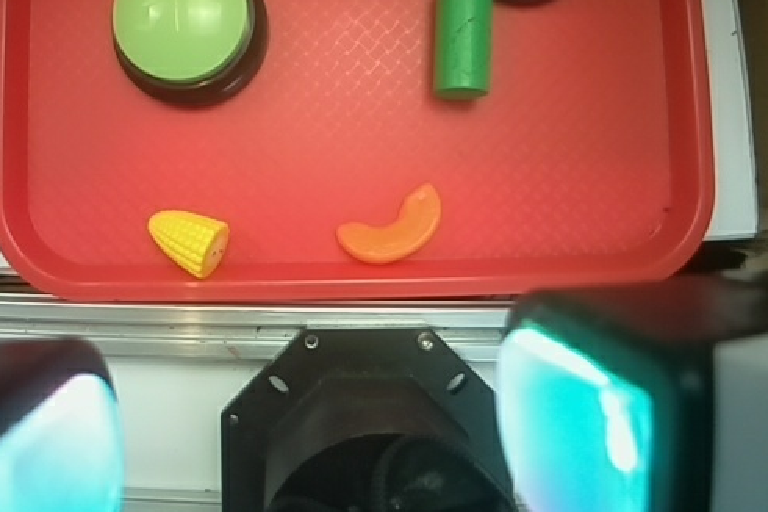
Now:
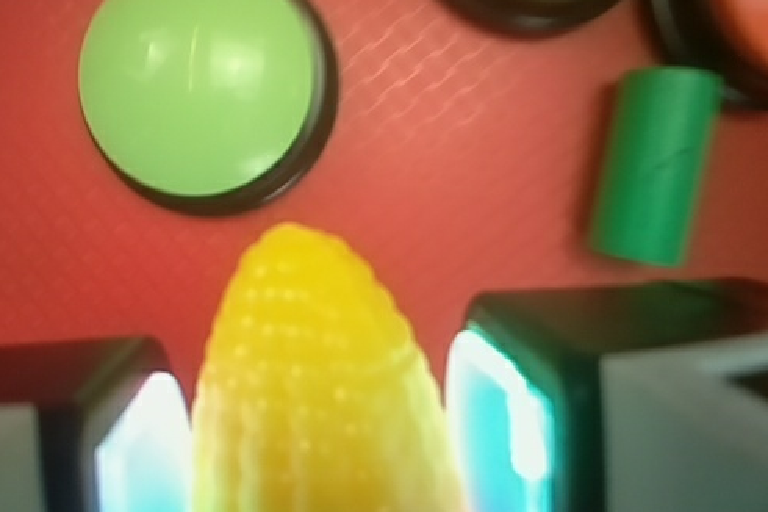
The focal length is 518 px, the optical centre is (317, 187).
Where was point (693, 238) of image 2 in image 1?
[508, 85]
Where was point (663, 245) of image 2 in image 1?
[470, 77]
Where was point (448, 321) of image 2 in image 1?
[356, 156]
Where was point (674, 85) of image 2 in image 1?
out of view
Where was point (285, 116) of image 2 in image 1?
[233, 26]
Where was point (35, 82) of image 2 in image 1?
[80, 42]
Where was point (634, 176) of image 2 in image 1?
[447, 41]
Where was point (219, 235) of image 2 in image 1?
[205, 120]
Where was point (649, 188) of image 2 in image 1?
[456, 45]
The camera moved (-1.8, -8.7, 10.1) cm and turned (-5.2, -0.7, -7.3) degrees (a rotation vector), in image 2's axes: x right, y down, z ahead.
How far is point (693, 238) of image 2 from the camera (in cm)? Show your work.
Match in image 1: (508, 85)
Lens distortion: too large to triangulate
Depth by eye ≈ 17.9 cm
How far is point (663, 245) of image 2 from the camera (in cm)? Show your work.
Match in image 1: (470, 77)
Lens distortion: too large to triangulate
Depth by eye ≈ 15.5 cm
